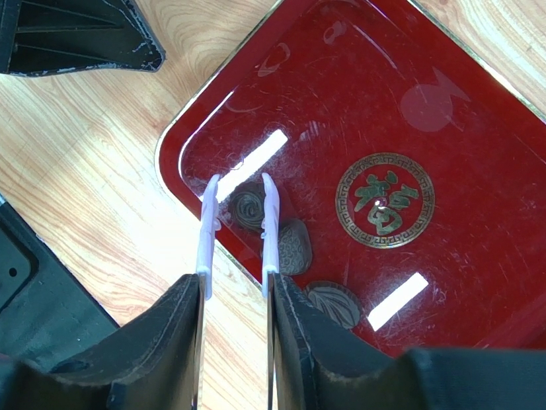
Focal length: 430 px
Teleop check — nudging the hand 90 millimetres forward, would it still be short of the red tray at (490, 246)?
no
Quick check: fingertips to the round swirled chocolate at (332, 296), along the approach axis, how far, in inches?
That'd be 1.8 inches.
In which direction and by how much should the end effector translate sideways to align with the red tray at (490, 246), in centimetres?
Should be 14.5 centimetres to the right.
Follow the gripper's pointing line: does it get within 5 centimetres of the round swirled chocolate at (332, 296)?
no
